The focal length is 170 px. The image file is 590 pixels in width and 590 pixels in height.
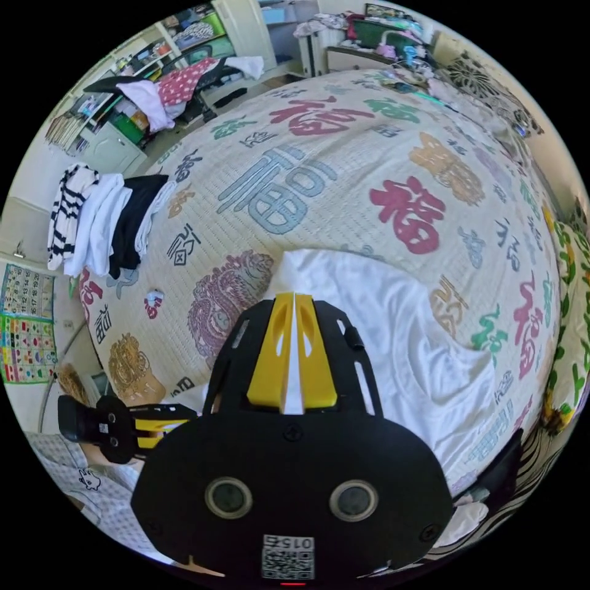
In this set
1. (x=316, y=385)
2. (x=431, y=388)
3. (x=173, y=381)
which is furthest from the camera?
(x=173, y=381)

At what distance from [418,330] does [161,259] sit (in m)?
0.385

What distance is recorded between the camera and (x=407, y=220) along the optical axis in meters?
0.187

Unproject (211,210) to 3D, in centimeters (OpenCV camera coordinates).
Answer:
(-12.3, -13.3, 22.5)

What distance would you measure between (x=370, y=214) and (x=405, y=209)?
0.183ft

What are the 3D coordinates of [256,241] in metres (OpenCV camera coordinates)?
(-0.046, -0.073, 0.210)

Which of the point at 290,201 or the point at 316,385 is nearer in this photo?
the point at 316,385

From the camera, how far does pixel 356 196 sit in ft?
0.647

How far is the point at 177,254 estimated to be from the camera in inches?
8.90

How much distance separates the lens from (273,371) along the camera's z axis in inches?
2.69

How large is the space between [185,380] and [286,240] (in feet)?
0.798

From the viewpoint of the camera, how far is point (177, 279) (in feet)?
0.730

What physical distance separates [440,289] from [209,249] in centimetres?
31.4

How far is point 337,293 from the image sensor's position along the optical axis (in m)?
0.190

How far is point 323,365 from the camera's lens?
2.76 inches

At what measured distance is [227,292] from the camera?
208mm

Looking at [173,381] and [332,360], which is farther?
[173,381]

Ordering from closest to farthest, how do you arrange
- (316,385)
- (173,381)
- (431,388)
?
(316,385)
(431,388)
(173,381)

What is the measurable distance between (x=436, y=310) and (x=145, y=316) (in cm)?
43.3

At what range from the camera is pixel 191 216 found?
0.229 m

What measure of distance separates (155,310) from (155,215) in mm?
183

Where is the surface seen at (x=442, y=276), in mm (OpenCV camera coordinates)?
(195, -29, 174)
